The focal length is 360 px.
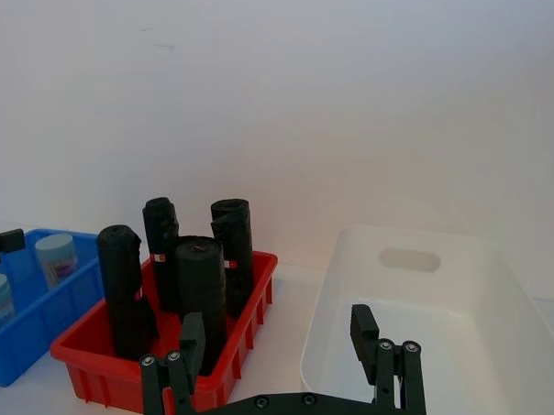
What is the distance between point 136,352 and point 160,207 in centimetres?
17.2

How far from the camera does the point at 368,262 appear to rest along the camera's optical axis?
0.51 metres

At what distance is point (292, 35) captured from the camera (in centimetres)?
48.9

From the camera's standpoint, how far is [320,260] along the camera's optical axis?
2.001ft

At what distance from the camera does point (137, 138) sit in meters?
0.61

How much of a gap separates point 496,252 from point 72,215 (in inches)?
28.76

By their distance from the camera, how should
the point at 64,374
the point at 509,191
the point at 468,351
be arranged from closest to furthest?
1. the point at 64,374
2. the point at 468,351
3. the point at 509,191

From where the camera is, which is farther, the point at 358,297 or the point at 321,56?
the point at 358,297

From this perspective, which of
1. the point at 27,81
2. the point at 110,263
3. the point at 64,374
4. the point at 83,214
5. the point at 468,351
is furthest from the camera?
the point at 83,214

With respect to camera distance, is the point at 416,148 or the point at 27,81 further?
the point at 27,81

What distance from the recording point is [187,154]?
0.60 meters

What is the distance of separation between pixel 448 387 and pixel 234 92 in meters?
0.47

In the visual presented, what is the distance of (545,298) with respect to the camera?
1.748 ft

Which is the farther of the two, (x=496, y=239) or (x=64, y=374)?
(x=496, y=239)

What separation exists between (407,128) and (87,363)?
46.5cm

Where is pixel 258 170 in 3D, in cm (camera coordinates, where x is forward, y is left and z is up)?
(57.6, 3.0, 5.9)

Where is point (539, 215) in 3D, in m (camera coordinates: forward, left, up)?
(0.489, -0.353, -0.011)

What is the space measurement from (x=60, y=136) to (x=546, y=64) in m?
0.75

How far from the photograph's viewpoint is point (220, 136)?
0.57 meters

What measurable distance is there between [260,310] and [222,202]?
0.15 metres

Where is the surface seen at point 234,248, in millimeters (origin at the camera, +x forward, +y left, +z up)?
(442, 52, -51)

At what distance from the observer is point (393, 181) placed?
52.6 cm

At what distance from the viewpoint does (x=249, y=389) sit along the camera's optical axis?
392 millimetres
